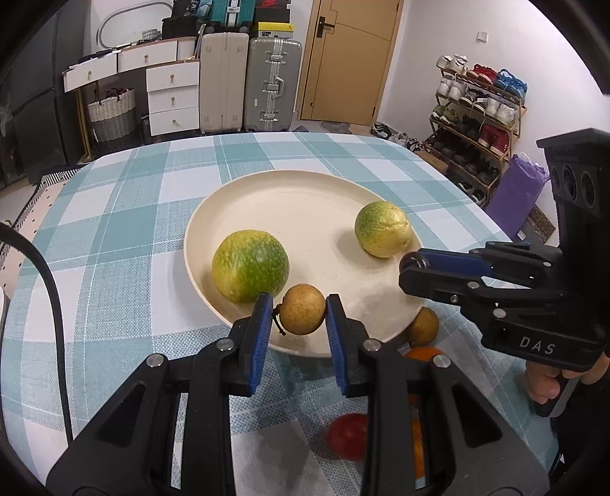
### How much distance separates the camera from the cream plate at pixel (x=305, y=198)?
Estimated at 29.2 centimeters.

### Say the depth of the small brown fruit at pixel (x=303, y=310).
It's about 11.7 centimeters away.

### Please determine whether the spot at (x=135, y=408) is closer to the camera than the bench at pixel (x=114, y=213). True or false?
True.

